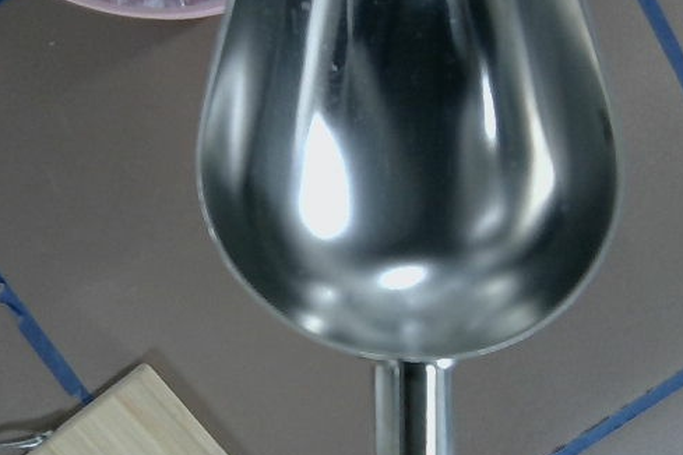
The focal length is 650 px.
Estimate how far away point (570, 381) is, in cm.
39.7
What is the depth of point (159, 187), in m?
0.36
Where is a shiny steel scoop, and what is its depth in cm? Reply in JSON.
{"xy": [408, 180], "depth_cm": 11.4}
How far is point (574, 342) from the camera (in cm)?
39.4
